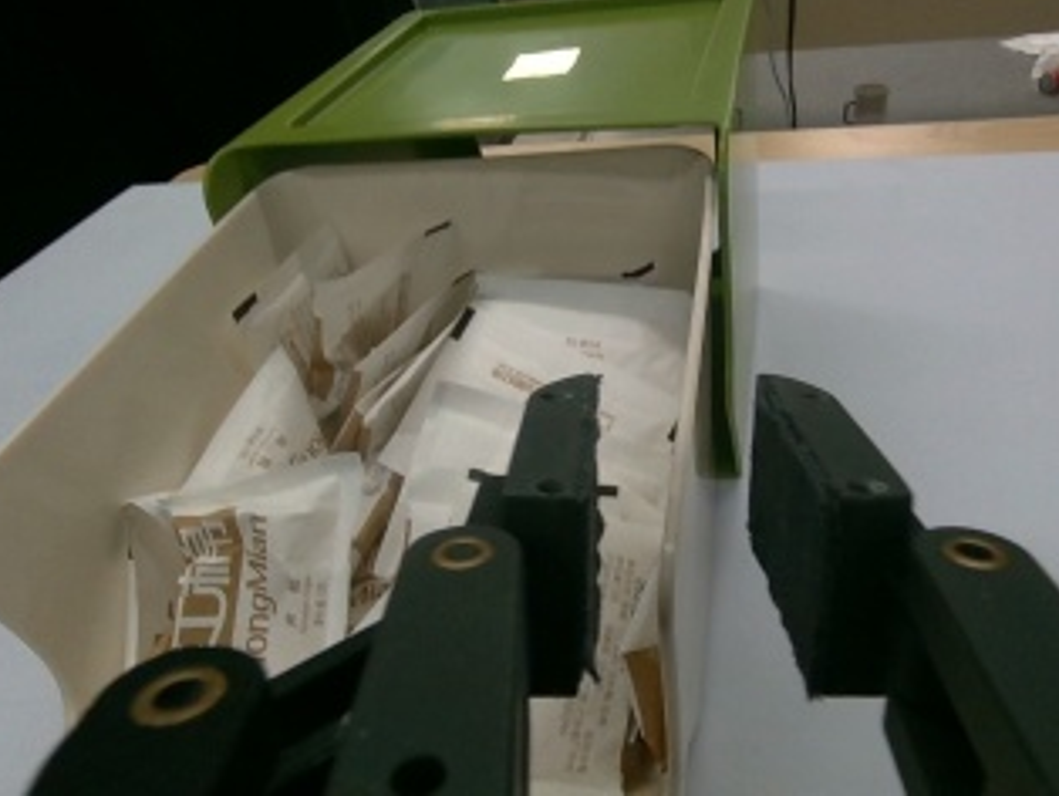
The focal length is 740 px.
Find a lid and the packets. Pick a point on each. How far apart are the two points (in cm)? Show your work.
Lid: at (510, 89), depth ≈ 21.3 cm
Packets: at (308, 423), depth ≈ 20.3 cm
Gap across the image ≈ 11.1 cm
Depth gap = 21.3 - 20.3 = 1.0 cm
Straight-line distance = √(gap across the image² + depth gap²) = √(11.1² + 1.0²) = 11.1 cm
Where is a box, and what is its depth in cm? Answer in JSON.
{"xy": [106, 440], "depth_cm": 16.3}
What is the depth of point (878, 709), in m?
0.192
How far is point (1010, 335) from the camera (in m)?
0.290
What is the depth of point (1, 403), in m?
0.351
